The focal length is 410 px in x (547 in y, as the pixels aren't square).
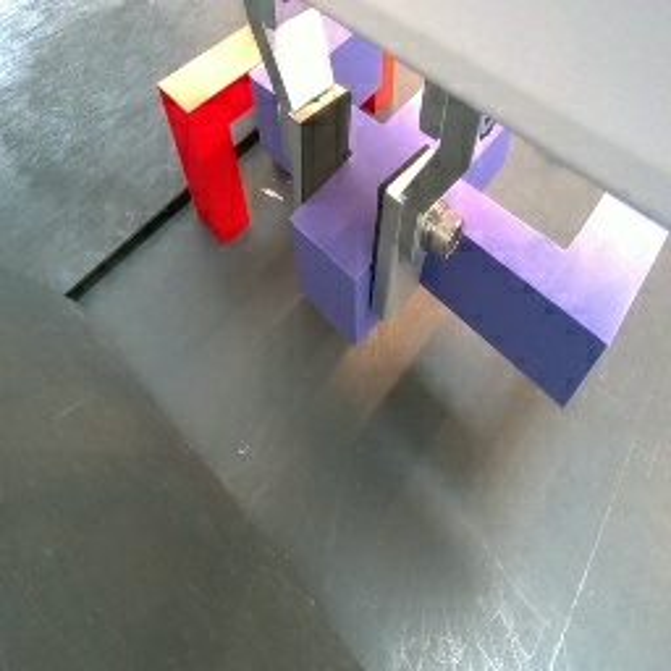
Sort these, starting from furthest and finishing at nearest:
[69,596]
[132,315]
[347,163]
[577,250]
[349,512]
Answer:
[132,315] > [349,512] > [347,163] > [577,250] > [69,596]

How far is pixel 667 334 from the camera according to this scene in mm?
206

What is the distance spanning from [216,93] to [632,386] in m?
0.227

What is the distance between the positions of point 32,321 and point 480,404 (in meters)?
0.212

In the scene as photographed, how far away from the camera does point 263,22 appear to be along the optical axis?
119 mm

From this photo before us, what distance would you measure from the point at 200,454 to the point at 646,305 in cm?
23.4

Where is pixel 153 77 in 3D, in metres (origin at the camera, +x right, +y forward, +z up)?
(-0.108, 0.252, 0.121)

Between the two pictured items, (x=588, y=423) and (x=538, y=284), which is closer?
(x=538, y=284)

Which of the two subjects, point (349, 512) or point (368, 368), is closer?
point (349, 512)

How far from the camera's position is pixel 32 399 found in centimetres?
15.2

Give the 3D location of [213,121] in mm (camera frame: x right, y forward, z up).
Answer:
(-57, 206, 82)

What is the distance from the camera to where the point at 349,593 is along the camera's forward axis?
160 mm

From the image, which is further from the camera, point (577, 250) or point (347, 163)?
point (347, 163)

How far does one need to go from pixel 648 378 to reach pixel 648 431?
0.074 ft

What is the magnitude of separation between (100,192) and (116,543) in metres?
0.170

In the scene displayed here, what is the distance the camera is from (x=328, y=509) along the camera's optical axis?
0.175m

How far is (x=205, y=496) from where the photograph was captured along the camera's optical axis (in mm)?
164

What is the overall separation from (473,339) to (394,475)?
0.070 metres

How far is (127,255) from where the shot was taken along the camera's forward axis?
248mm

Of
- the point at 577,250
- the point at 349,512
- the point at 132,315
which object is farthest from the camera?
the point at 132,315

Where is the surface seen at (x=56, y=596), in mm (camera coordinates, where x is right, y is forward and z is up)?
(-70, 105, -50)

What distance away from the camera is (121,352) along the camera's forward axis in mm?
217

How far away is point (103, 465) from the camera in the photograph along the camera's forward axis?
0.147 m
